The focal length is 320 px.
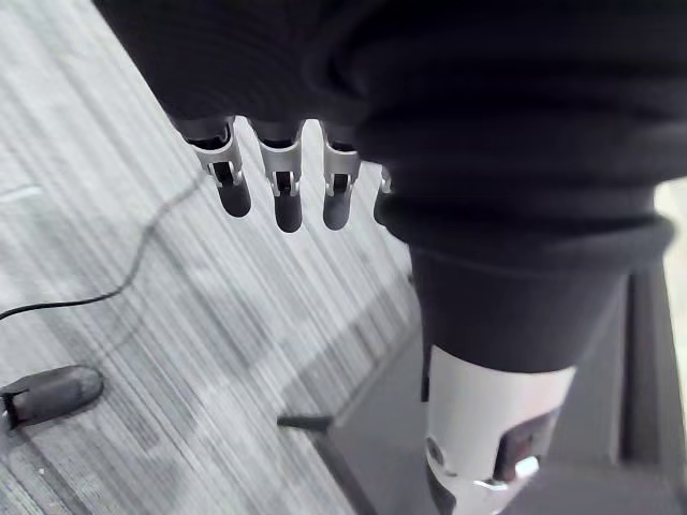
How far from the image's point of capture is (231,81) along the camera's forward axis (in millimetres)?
73

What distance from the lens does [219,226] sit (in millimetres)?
662

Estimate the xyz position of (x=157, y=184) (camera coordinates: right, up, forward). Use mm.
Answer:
(-361, 156, 604)

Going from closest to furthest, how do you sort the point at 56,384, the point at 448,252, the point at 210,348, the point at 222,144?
the point at 448,252 < the point at 222,144 < the point at 56,384 < the point at 210,348

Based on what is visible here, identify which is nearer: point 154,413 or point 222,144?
point 222,144

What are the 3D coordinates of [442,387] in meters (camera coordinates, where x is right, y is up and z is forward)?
(0.022, -0.029, 0.079)

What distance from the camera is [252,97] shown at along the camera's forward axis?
0.250 ft

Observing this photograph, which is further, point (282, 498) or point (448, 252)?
point (282, 498)

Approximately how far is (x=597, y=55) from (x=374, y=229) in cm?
93.1

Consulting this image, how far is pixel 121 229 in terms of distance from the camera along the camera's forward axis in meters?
0.558

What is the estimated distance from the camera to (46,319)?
47.9cm

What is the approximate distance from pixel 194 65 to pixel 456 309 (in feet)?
0.248

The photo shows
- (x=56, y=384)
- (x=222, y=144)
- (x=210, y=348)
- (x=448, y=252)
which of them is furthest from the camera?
(x=210, y=348)

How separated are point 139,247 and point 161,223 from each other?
2.28 inches

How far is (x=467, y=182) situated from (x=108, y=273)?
2.093ft

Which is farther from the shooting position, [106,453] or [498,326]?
[106,453]

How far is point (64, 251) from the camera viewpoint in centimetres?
50.6

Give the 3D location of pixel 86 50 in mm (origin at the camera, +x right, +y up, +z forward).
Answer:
(-468, 383, 568)

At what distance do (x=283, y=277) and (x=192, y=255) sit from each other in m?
0.194

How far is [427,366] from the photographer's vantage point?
0.277 ft

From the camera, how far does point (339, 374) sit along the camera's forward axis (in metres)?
0.777

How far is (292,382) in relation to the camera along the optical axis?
0.694 meters

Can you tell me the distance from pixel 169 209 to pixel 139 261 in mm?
110
